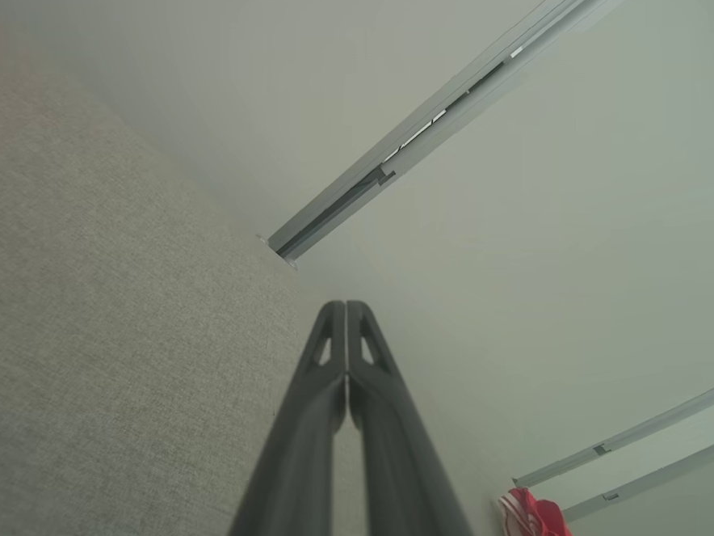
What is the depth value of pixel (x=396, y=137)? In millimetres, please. ~686 millimetres
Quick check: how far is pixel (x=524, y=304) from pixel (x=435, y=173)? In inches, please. ~14.4 inches
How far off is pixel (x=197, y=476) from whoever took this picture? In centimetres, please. ~19.8 centimetres
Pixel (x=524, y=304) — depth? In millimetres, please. ~866 millimetres
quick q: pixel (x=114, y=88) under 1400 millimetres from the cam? Yes
